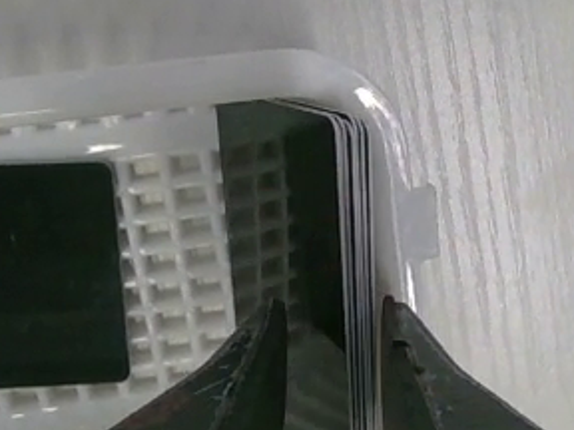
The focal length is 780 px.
Q1. Find the depth of the spot at x=391, y=243.
[A] 7.8 centimeters [B] 18.1 centimeters [C] 11.9 centimeters
A1. [B] 18.1 centimeters

Q2. Which lies at the greater depth: the spot at x=24, y=156 or the spot at x=555, y=393?
[A] the spot at x=24, y=156 [B] the spot at x=555, y=393
A2. [B] the spot at x=555, y=393

Q3. Please estimate how far the spot at x=511, y=367 lies from the spot at x=555, y=393.
A3. 1.6 centimeters

Q4. How distant is the spot at x=24, y=156 from the spot at x=391, y=243?
[A] 19.6 centimeters [B] 12.9 centimeters [C] 8.5 centimeters [D] 29.8 centimeters
A4. [C] 8.5 centimeters

Q5. Along the viewing direction, how far away is the spot at x=561, y=391?
[A] 41.3 centimeters [B] 20.5 centimeters
A5. [B] 20.5 centimeters

Q6. Find the distance between the spot at x=210, y=241 and the camera.
[A] 18.7 centimeters [B] 10.2 centimeters
A6. [A] 18.7 centimeters

Q7. Let me know the depth of the spot at x=511, y=367.
[A] 20.2 centimeters [B] 11.1 centimeters
A7. [A] 20.2 centimeters

